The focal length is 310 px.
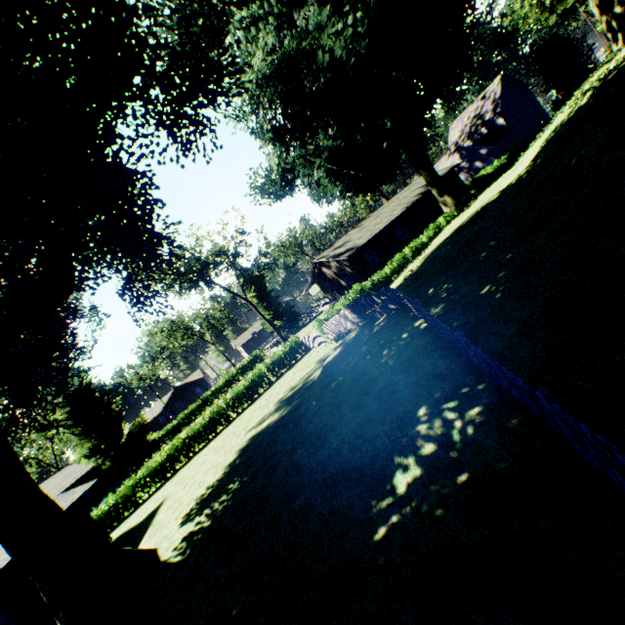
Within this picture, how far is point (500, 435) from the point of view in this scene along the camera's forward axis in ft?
18.0

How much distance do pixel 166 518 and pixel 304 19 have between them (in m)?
30.9

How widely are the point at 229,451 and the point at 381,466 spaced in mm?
13778

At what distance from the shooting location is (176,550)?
38.5 feet

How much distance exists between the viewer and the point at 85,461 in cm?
3816

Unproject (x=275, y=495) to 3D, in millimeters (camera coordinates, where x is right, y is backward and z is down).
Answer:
(-1165, -9938, 5823)

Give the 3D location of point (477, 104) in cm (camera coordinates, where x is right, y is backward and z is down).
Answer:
(2824, -5362, -3561)

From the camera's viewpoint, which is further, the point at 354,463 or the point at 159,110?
the point at 159,110

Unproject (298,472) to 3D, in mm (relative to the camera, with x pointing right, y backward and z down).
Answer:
(-463, -10219, 5221)

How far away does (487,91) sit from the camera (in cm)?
5169

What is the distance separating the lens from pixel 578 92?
1355 centimetres

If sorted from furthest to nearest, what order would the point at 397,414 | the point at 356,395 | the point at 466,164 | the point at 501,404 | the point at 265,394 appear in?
the point at 466,164
the point at 265,394
the point at 356,395
the point at 397,414
the point at 501,404

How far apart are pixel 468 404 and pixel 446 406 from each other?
0.51 meters

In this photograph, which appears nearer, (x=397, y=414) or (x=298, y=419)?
(x=397, y=414)

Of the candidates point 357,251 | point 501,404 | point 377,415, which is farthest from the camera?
point 357,251

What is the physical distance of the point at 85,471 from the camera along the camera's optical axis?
3356 cm

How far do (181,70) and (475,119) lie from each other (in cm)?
5844

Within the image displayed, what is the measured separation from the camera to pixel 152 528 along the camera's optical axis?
16.1 metres

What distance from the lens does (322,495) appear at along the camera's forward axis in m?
8.17

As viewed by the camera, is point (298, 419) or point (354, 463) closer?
point (354, 463)

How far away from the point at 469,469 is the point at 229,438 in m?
18.8

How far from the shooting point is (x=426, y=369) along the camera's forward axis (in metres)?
8.67

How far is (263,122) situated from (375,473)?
2467 centimetres
